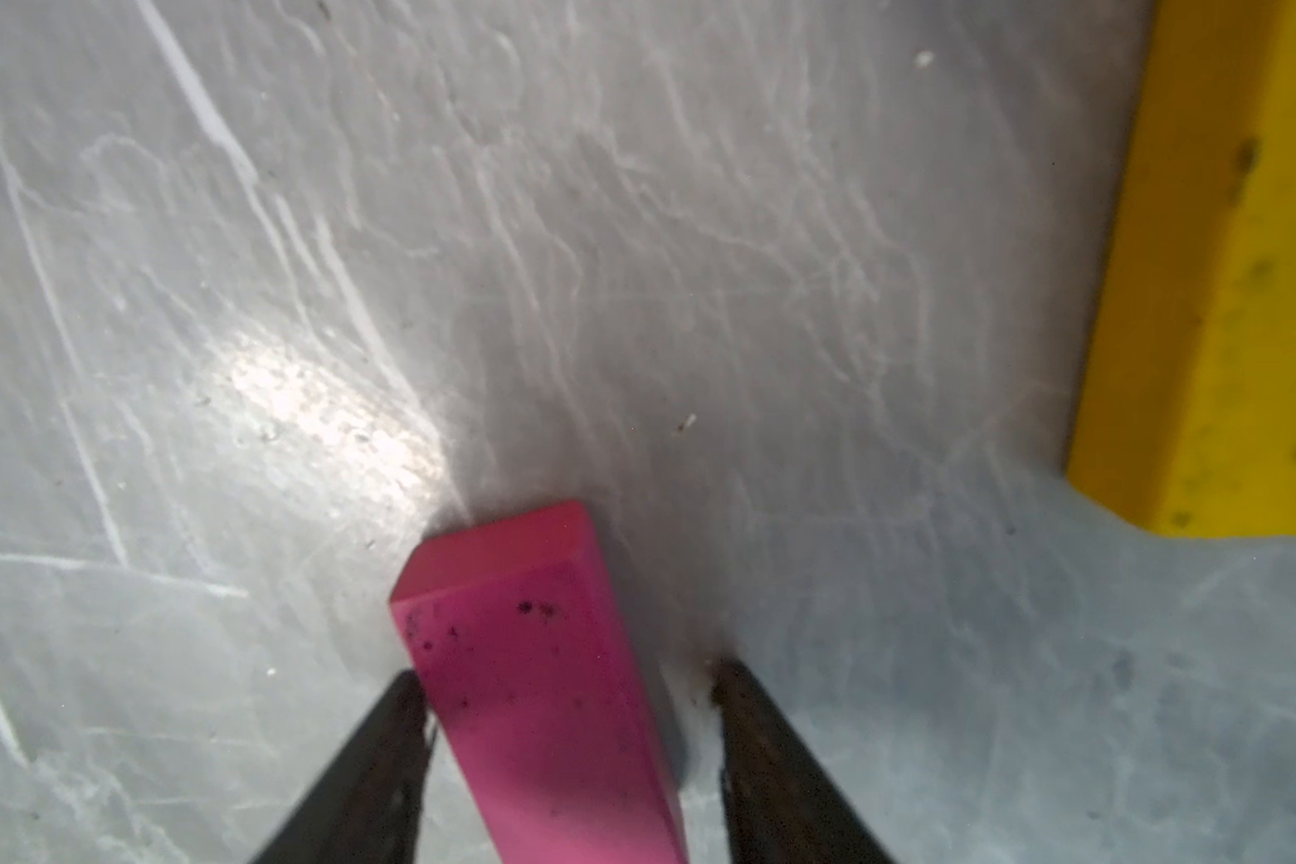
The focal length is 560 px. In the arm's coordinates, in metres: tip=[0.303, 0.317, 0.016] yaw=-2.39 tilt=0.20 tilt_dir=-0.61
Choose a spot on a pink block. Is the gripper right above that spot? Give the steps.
Pink block: at (553, 757)
Where the gripper would land: (578, 699)
Gap right in the image ~ -0.004 m
Gap up in the image ~ 0.002 m
Image right, in the arm's axes = (cos(yaw), sin(yaw)) = (cos(-2.39), sin(-2.39)) = (-0.731, -0.683)
Image up, in the arm's axes = (-sin(yaw), cos(yaw)) = (0.683, -0.731)
Move = gap right * image right + gap up * image up = -0.004 * (-0.731, -0.683) + 0.002 * (0.683, -0.731) = (0.004, 0.001) m
Target = tip + move = (0.303, 0.317) + (0.004, 0.001) = (0.307, 0.318) m
Distance to move = sqrt(0.004**2 + 0.001**2) = 0.004 m
Lined up (within 0.02 m)? 0.004 < 0.02, so yes
